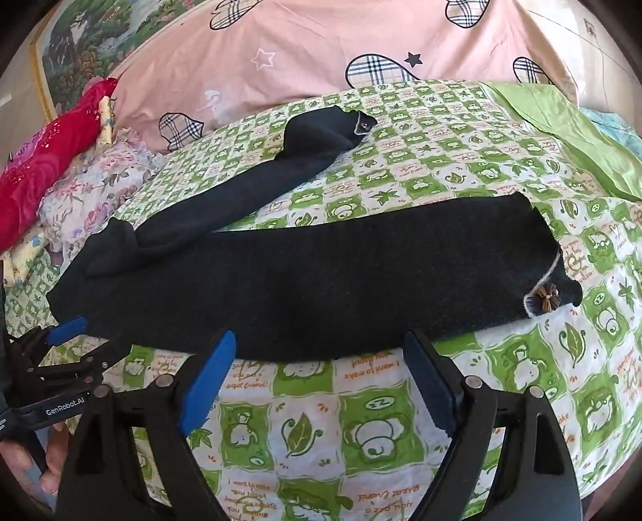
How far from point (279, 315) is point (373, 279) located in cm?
6.8

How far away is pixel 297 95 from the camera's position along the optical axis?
0.483m

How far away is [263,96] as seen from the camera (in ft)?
1.586

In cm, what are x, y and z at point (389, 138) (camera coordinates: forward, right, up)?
(33.3, 11.0, 19.4)

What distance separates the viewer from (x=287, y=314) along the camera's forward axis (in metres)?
0.165

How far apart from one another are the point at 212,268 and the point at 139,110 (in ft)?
2.239

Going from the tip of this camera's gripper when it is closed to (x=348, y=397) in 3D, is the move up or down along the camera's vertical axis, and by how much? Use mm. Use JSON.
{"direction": "down", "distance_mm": 33}

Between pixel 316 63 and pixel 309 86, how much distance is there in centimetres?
6.3

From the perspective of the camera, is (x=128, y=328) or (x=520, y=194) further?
(x=128, y=328)

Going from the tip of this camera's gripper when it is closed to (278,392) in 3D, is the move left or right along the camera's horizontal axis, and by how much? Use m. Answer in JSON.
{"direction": "left", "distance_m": 0.025}

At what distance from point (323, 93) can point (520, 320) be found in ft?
1.931

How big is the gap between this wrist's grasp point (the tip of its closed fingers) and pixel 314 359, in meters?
0.023

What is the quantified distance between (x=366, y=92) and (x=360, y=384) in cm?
54.6

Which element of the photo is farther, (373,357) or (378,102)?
(378,102)

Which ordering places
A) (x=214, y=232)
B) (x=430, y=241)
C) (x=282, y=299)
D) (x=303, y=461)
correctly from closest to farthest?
(x=303, y=461)
(x=430, y=241)
(x=282, y=299)
(x=214, y=232)

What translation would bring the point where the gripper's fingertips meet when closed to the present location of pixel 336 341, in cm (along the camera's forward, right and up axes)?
(0.9, 1.0, -0.8)

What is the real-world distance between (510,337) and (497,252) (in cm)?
5.5

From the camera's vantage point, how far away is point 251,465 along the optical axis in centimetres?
10.4

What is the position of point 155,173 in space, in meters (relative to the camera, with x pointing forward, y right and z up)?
(0.538, -0.446, 0.250)

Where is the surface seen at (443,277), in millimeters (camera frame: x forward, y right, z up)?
(132, 74, -8)

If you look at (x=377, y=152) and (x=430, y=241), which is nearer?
(x=430, y=241)

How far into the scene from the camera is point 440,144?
0.910ft

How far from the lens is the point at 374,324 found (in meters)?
0.133

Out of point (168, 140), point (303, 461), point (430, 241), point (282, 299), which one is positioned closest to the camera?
point (303, 461)

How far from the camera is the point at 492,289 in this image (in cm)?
11.2

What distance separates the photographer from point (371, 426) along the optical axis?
0.098 metres

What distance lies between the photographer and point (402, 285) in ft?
0.466
